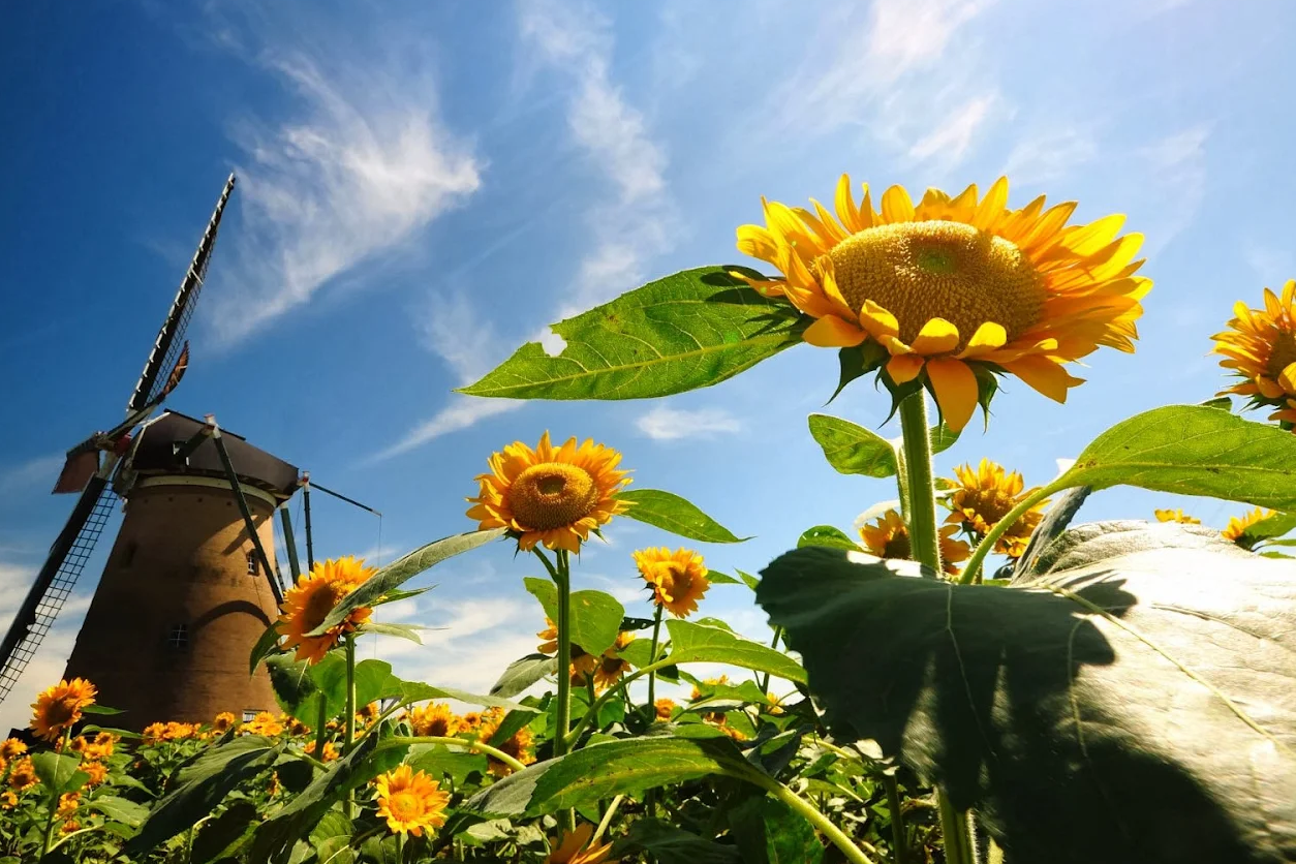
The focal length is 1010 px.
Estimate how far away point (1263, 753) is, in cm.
31.7
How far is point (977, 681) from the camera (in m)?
0.350
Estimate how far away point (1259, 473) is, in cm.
45.2
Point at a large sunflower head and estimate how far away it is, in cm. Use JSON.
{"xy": [953, 286], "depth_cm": 53.9}
